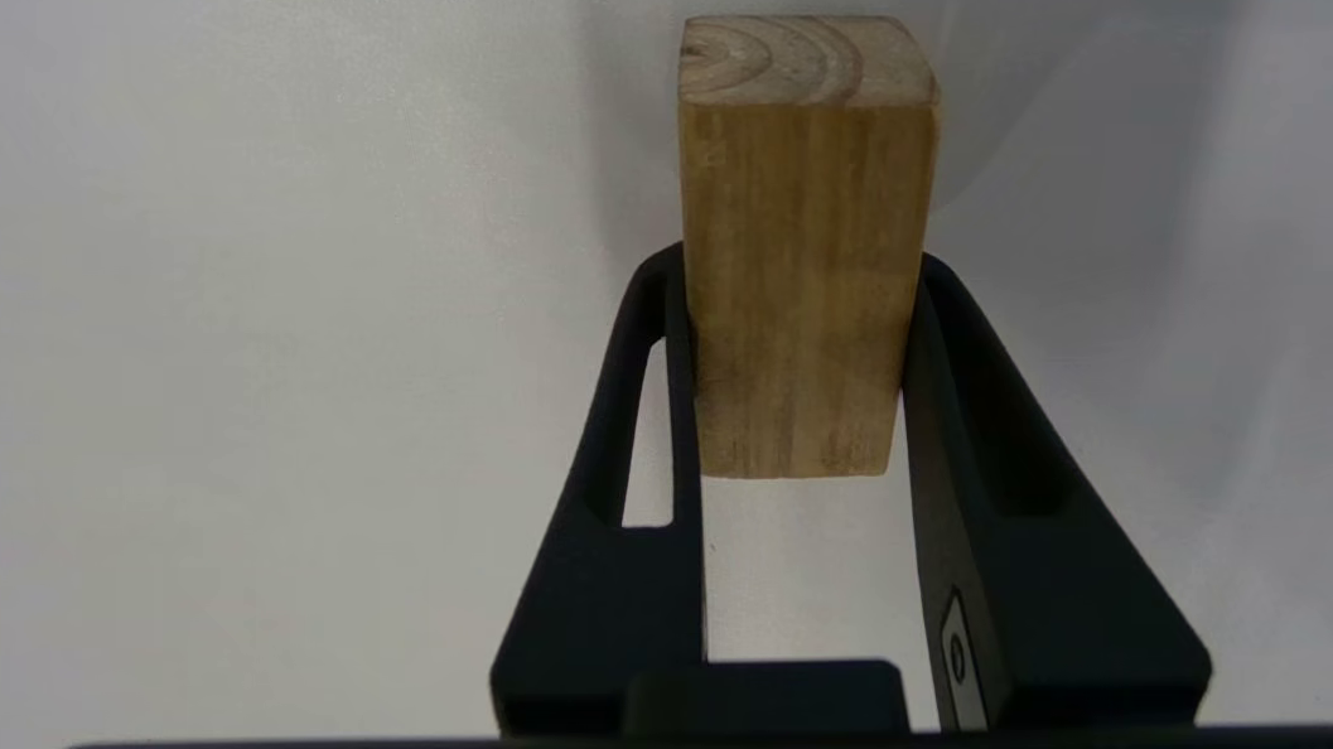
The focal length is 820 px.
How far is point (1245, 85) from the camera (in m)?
0.109
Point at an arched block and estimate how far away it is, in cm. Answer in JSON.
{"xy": [807, 246], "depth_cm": 9.5}
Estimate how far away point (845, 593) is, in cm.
17.9
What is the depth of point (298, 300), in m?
0.148
